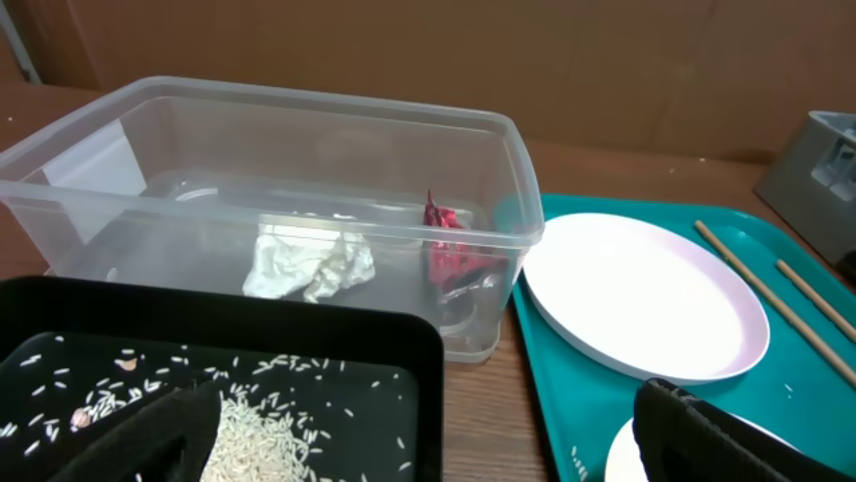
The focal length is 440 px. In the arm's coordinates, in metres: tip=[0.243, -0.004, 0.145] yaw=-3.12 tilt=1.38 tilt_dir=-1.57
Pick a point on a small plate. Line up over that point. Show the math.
Small plate: at (644, 300)
Spot straight below the gripper: below the image
Gap right in the image ≈ 0.194 m
Gap up in the image ≈ 0.198 m
Image right, in the arm's axes = (cos(yaw), sin(yaw)) = (cos(-3.12), sin(-3.12)) = (-1.000, -0.022)
Image up, in the arm's axes = (-sin(yaw), cos(yaw)) = (0.022, -1.000)
Move = gap right × image right + gap up × image up = 0.194 × (-1.000, -0.022) + 0.198 × (0.022, -1.000) = (-0.190, -0.202) m
Goal = tip + move = (0.243, -0.004) + (-0.190, -0.202) = (0.053, -0.206) m
Length of the move = √((-0.190)² + (-0.202)²) = 0.277 m
Lined up already (within 0.02 m)? 0.277 ≥ 0.02, so no
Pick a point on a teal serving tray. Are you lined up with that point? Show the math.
Teal serving tray: at (792, 395)
Spot straight below the gripper: below the image
Gap right in the image ≈ 0.271 m
Gap up in the image ≈ 0.118 m
Image right, in the arm's axes = (cos(yaw), sin(yaw)) = (cos(-3.12), sin(-3.12)) = (-1.000, -0.022)
Image up, in the arm's axes = (-sin(yaw), cos(yaw)) = (0.022, -1.000)
Move = gap right × image right + gap up × image up = 0.271 × (-1.000, -0.022) + 0.118 × (0.022, -1.000) = (-0.268, -0.124) m
Goal = tip + move = (0.243, -0.004) + (-0.268, -0.124) = (-0.025, -0.128) m
Length of the move = √((-0.268)² + (-0.124)²) = 0.295 m
Lined up (within 0.02 m)? 0.295 ≥ 0.02, so no
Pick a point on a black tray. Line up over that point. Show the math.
Black tray: at (203, 327)
Spot straight below the gripper: below the image
Gap right in the image ≈ -0.124 m
Gap up in the image ≈ 0.127 m
Image right, in the arm's axes = (cos(yaw), sin(yaw)) = (cos(-3.12), sin(-3.12)) = (-1.000, -0.022)
Image up, in the arm's axes = (-sin(yaw), cos(yaw)) = (0.022, -1.000)
Move = gap right × image right + gap up × image up = -0.124 × (-1.000, -0.022) + 0.127 × (0.022, -1.000) = (0.127, -0.124) m
Goal = tip + move = (0.243, -0.004) + (0.127, -0.124) = (0.370, -0.128) m
Length of the move = √(0.127² + (-0.124)²) = 0.177 m
Lined up already (within 0.02 m)? 0.177 ≥ 0.02, so no
